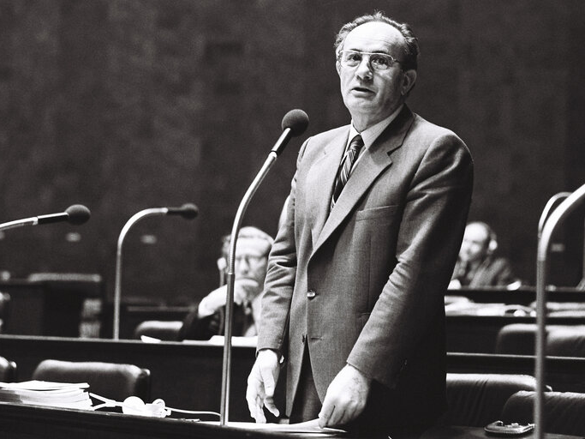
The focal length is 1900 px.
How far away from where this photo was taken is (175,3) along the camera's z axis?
20.4 meters

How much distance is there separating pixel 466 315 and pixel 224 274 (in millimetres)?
3523

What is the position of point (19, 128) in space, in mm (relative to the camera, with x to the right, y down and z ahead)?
(-2956, -987, 20532)

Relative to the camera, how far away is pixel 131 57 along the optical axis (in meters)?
20.4

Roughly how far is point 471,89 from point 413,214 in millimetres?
15007

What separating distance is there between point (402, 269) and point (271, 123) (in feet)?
51.4

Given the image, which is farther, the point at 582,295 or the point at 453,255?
the point at 582,295

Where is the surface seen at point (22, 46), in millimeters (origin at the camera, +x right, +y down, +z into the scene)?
(-2925, -1871, 20579)

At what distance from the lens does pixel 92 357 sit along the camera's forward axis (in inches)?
306

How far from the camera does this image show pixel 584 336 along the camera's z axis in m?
7.53

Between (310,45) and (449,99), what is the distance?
165 cm

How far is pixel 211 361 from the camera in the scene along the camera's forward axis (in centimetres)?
735

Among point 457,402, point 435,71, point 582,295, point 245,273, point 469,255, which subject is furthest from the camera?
point 435,71

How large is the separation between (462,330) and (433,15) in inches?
400

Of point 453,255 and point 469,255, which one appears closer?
point 453,255

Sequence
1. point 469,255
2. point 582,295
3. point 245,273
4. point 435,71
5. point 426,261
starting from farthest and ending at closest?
1. point 435,71
2. point 469,255
3. point 582,295
4. point 245,273
5. point 426,261

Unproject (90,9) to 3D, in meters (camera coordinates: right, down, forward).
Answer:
(-2.18, -2.26, 20.43)

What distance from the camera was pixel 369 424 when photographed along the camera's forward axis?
4.34 metres

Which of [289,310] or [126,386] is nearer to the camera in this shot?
[289,310]

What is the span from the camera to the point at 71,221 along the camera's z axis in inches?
265

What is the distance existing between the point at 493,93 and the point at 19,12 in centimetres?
531

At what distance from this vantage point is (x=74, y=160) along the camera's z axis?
66.7 ft

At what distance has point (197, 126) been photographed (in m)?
20.2
